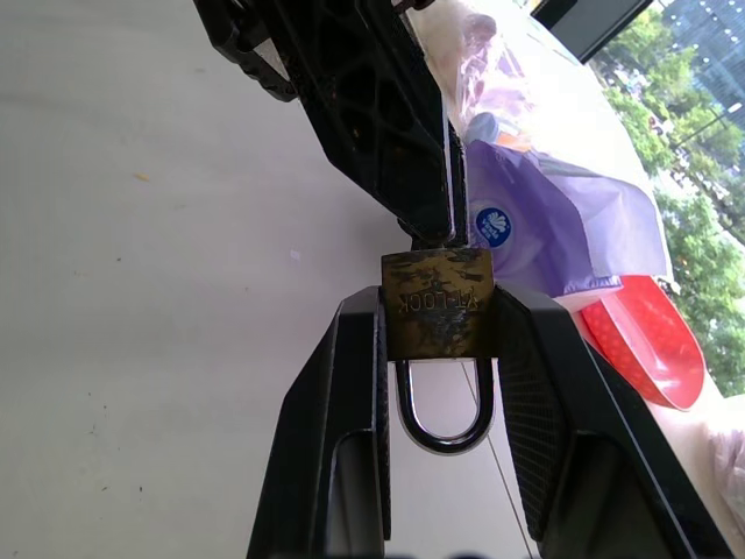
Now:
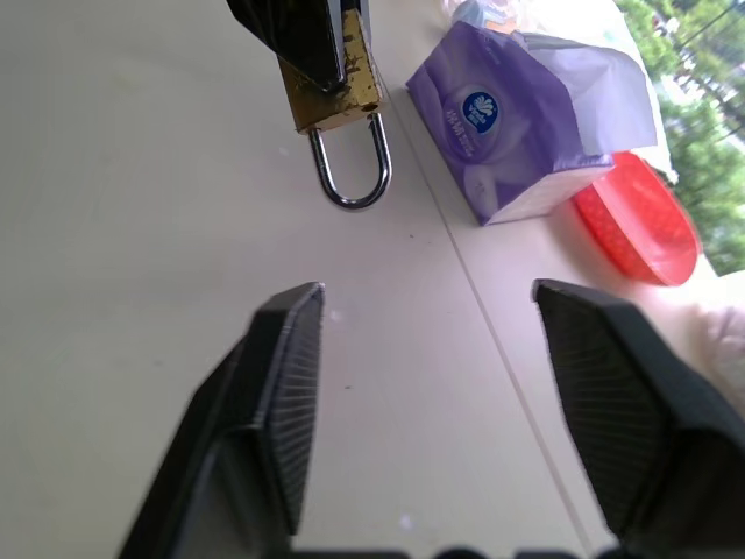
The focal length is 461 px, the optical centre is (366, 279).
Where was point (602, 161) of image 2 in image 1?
[611, 282]
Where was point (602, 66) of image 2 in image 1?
[613, 193]
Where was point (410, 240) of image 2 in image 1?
hidden
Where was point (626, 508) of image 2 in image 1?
on the gripper
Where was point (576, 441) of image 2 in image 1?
on the gripper
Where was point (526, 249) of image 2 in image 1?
hidden
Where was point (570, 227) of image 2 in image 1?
hidden
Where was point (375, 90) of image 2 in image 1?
moved
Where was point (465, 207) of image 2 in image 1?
hidden
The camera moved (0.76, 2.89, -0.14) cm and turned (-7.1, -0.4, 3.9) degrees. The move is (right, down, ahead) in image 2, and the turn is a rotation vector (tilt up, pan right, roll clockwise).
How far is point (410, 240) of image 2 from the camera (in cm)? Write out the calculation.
Match in image 1: hidden, so can't triangulate
Depth by eye ≈ 28.7 cm
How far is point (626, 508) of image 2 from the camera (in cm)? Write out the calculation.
Match in image 1: it moves with the camera, so can't triangulate
Depth by eye ≈ 6.6 cm
